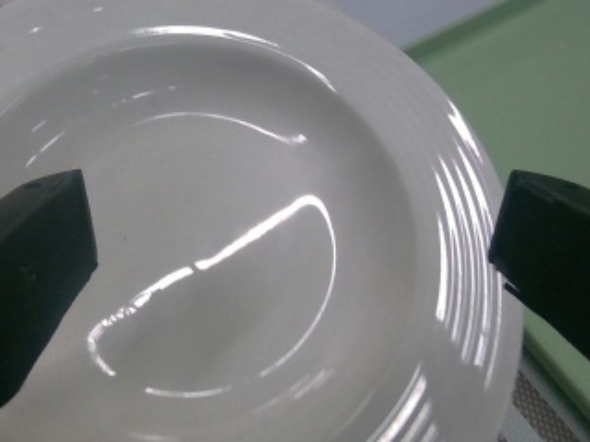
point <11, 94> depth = 13.5 centimeters
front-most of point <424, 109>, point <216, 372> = Point <216, 372>
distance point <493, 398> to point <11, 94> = 18.4 centimeters
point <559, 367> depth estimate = 15.4 centimeters
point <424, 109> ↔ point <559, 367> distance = 10.8 centimeters
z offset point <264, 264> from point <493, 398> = 3.3 centimeters
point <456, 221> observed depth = 14.1 centimeters
